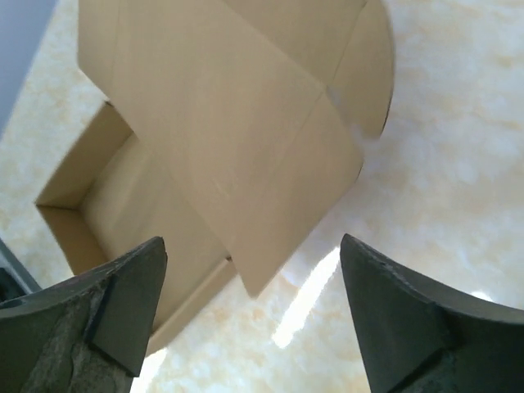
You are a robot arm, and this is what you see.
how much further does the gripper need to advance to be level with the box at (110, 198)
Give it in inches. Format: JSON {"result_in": 8.6}
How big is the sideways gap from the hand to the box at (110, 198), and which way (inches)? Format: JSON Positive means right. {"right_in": -8.5}
